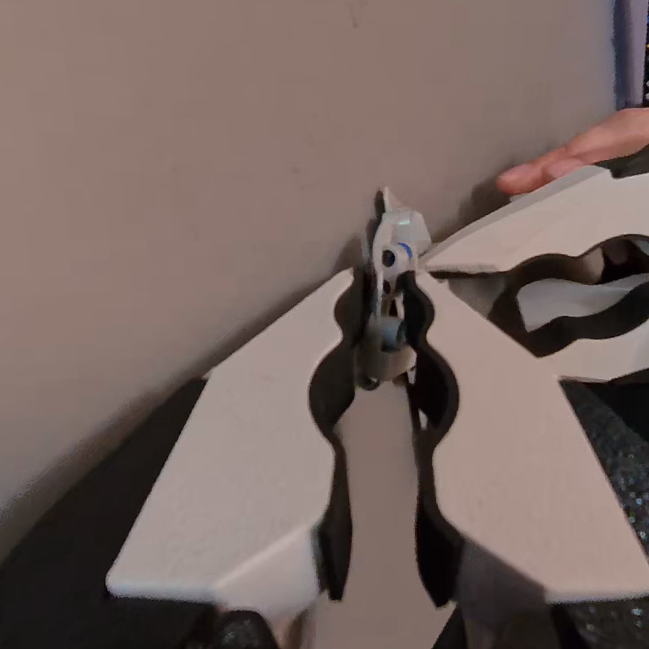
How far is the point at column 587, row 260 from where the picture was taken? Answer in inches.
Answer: 8.8 in
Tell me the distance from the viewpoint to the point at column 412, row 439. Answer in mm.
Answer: 191 mm
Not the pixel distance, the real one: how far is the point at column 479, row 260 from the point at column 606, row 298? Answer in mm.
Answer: 71 mm
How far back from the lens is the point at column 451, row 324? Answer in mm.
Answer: 110 mm
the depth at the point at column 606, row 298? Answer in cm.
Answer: 20.0 cm
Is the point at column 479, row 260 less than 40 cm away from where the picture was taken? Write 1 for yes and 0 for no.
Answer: 1
